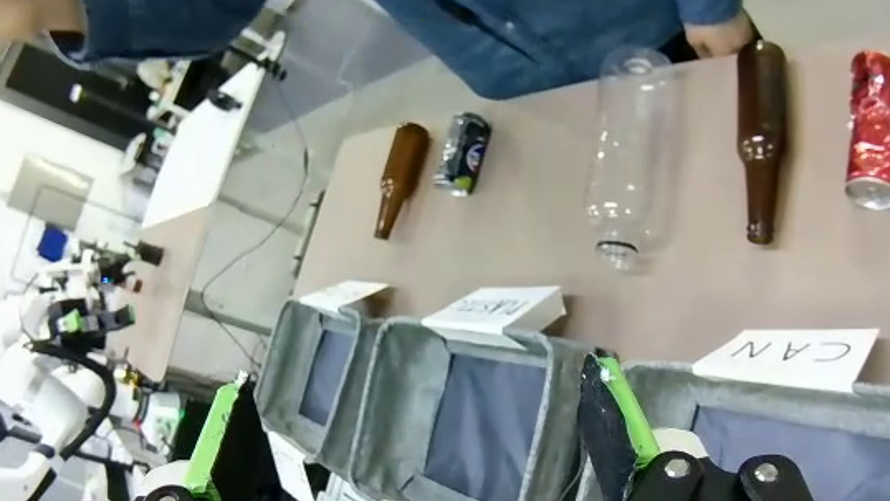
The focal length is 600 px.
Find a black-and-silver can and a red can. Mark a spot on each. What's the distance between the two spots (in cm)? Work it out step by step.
Black-and-silver can: pixel (464, 152), depth ≈ 82.9 cm
Red can: pixel (872, 128), depth ≈ 37.0 cm
Offset across the image ≈ 29.0 cm
Depth offset = 82.9 - 37.0 = 45.9 cm
Distance = √(offset across the image² + depth offset²) = √(29.0² + 45.9²) = 54.3 cm
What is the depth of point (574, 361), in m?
0.526
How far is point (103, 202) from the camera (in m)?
5.367
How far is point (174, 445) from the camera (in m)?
1.774
